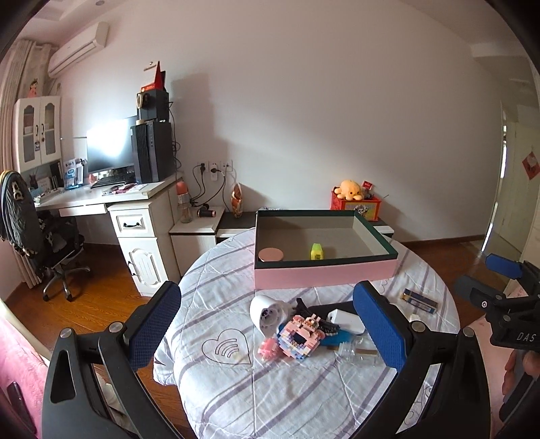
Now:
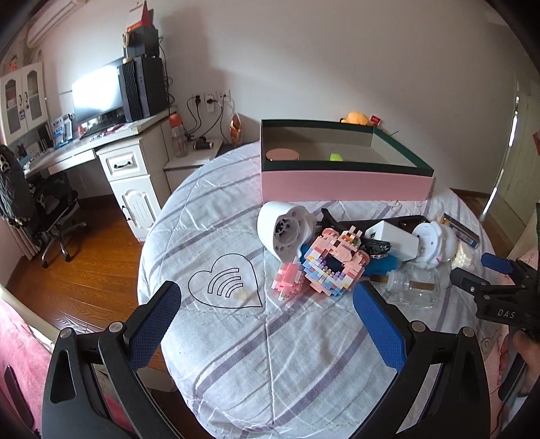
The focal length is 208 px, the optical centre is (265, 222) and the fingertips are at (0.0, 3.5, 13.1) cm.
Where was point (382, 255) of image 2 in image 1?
[334, 333]
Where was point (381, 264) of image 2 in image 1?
[335, 338]
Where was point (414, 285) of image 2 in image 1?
[361, 352]
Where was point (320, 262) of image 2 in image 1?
[289, 338]
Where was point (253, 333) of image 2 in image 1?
[244, 379]
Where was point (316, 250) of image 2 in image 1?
[287, 330]
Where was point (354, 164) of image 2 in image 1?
[327, 260]
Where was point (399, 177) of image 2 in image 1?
[366, 265]
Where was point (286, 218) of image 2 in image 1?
[269, 309]
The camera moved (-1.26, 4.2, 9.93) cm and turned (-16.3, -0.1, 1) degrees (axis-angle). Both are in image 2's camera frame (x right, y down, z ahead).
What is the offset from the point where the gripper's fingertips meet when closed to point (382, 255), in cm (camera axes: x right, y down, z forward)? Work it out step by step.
In image 1: (334, 333)
Lens distortion: large, but it mostly cancels out here
Without the rotation = (334, 333) rotated by (16.3, 0.1, -1) degrees = (329, 264)
Shift in x = 329 - 382 = -53 px
Pixels from centre = 329 - 265 = 64 px
Depth = (focal length * move right - pixels from centre * move ahead) / shift = (208 * (-1.26) - 64 * 9.93) / (-53) = (-262.08 - 635.52) / (-53) = -897.6 / (-53) = 16.9 cm
Right of the camera ~ 10.9 cm
Down from the camera ~ 3.1 cm
Offset = (right, down, depth) - fingertips = (10.9, 3.1, 16.9) - (0.0, 3.5, 13.1) = (10.9, -0.4, 3.8) cm
Between the fingers? no
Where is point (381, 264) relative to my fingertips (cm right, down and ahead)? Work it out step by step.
In image 1: (335, 338)
Lens distortion: large, but it mostly cancels out here
Without the rotation = (335, 338) rotated by (16.3, 0.1, -1) degrees = (329, 268)
Shift in x = 329 - 381 = -52 px
Pixels from centre = 329 - 265 = 64 px
Depth = (focal length * move right - pixels from centre * move ahead) / shift = (208 * (-1.26) - 64 * 9.93) / (-52) = (-262.08 - 635.52) / (-52) = -897.6 / (-52) = 17.3 cm
Right of the camera ~ 11.1 cm
Down from the camera ~ 4.0 cm
Offset = (right, down, depth) - fingertips = (11.1, 4.0, 17.3) - (0.0, 3.5, 13.1) = (11.1, 0.5, 4.2) cm
Between the fingers? no
